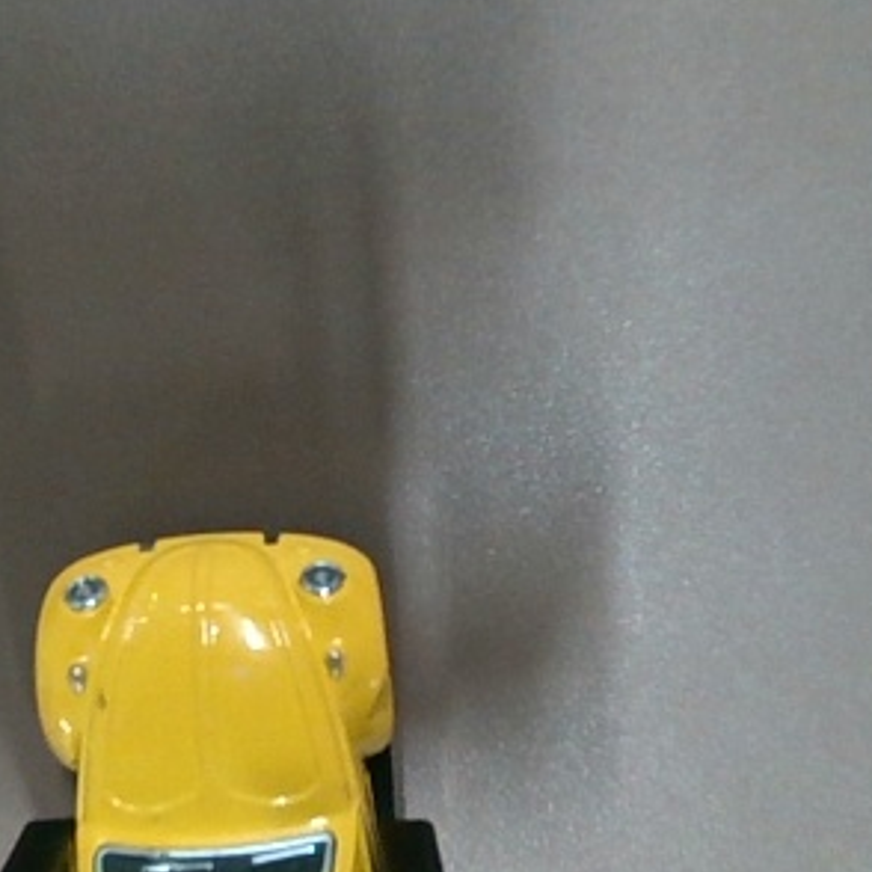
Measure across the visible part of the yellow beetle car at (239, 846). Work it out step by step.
Actual size ~ 3.5 cm
Edge pixels: (78, 850), (378, 844)
Size in pixels = sqrt((378 - 78)**2 + (850 - 844)**2) = 300 px
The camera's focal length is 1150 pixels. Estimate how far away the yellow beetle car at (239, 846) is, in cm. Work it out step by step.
Distance = focal length * actual size / size in pixels = 1150 * 3.5 / 300 = 13.4 cm
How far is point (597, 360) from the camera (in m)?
0.155
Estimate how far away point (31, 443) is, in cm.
16.0
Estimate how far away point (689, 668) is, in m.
0.163
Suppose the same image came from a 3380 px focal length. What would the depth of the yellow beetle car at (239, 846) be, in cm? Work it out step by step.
Distance = focal length * actual size / size in pixels = 3380 * 3.5 / 300 = 39.4 cm
